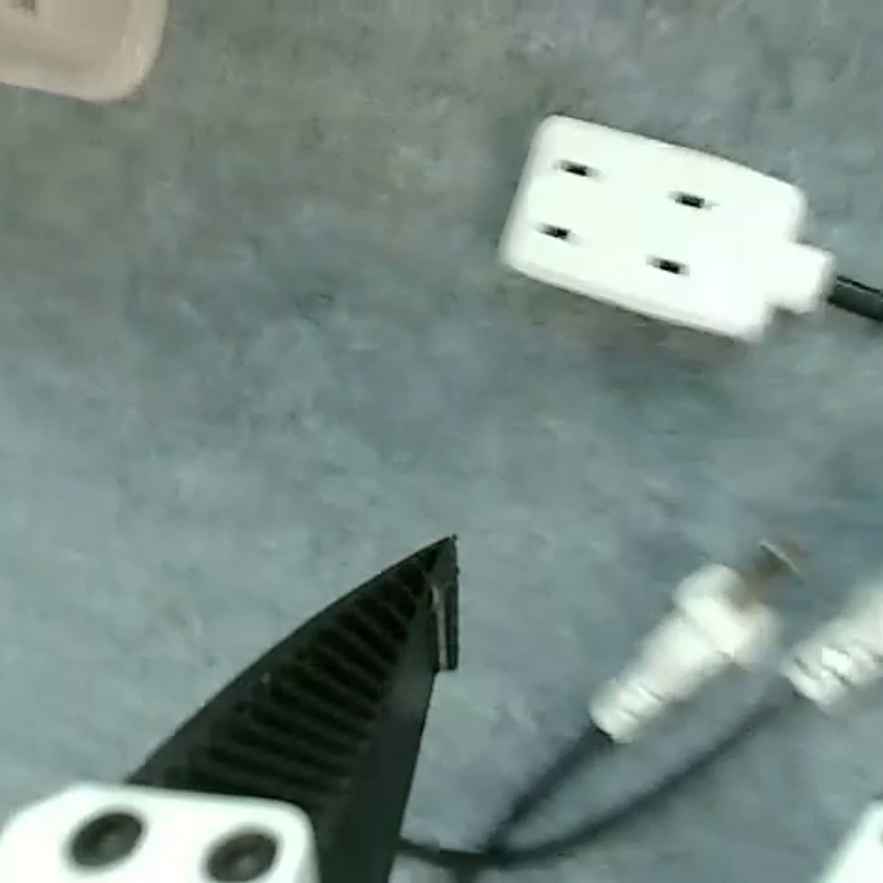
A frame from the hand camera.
1. How broad is the white socket?
Roughly 0.032 m.
2. From where this photo was taken, how far away is the loose white plug?
Roughly 0.145 m.
3. how long the white socket in real life
Roughly 0.065 m.
